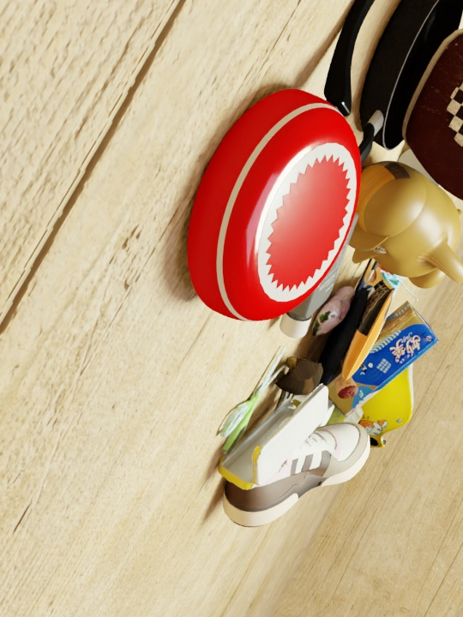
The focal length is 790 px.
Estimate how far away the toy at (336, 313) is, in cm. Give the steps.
Opposite edges: (355, 288), (312, 334)
Physical span across the line of sight ≈ 9.7 cm
Span in the image = √((355 − 312)² + (334 − 288)²) = 63 px
Depth = focal length × physical span ÷ span in the image = 790 × 9.7 ÷ 63 = 121.6 cm
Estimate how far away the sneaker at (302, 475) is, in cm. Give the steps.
Opposite edges: (224, 512), (368, 434)
Physical span across the line of sight ≈ 26.0 cm
Span in the image = √((368 − 224)² + (512 − 434)²) = 164 px
Depth = focal length × physical span ÷ span in the image = 790 × 26.0 ÷ 164 = 125.2 cm
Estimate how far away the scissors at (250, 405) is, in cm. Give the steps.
Opposite edges: (285, 348), (221, 450)
Physical span across the line of sight ≈ 16.5 cm
Span in the image = √((285 − 221)² + (450 − 348)²) = 120 px
Depth = focal length × physical span ÷ span in the image = 790 × 16.5 ÷ 120 = 108.6 cm
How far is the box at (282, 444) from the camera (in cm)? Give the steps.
Opposite edges: (230, 482), (327, 386)
Physical span across the line of sight ≈ 20.0 cm
Span in the image = √((327 − 230)² + (482 − 386)²) = 136 px
Depth = focal length × physical span ÷ span in the image = 790 × 20.0 ÷ 136 = 116.2 cm
